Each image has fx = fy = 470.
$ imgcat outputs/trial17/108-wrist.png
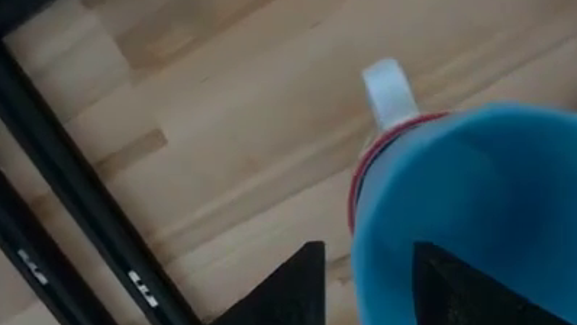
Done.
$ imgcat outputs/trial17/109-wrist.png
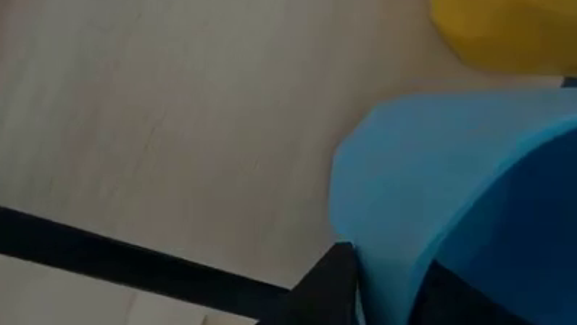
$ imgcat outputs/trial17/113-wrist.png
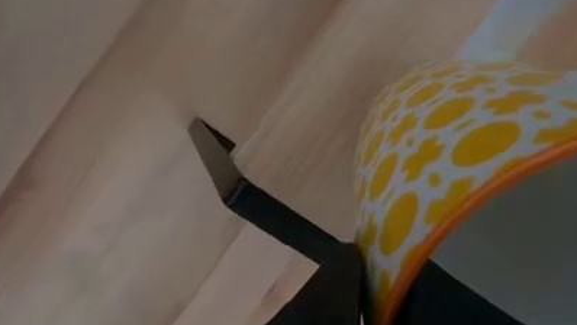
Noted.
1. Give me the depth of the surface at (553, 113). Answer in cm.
About 8.2 centimetres.
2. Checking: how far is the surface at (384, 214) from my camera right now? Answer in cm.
About 10.1 centimetres.
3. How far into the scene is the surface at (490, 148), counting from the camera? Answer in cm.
About 8.3 centimetres.
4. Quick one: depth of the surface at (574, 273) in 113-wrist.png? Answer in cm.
About 11.9 centimetres.
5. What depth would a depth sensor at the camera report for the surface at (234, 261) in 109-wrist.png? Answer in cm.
About 17.4 centimetres.
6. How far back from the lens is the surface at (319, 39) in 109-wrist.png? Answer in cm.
About 17.6 centimetres.
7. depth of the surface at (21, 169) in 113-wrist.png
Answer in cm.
About 30.3 centimetres.
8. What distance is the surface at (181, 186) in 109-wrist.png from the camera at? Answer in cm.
About 16.6 centimetres.
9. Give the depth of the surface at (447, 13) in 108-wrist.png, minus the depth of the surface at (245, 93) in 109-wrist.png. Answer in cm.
11.5 centimetres.
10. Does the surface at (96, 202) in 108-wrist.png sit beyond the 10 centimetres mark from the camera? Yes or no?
Yes.
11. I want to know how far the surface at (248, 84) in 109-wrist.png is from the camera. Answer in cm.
About 17.0 centimetres.
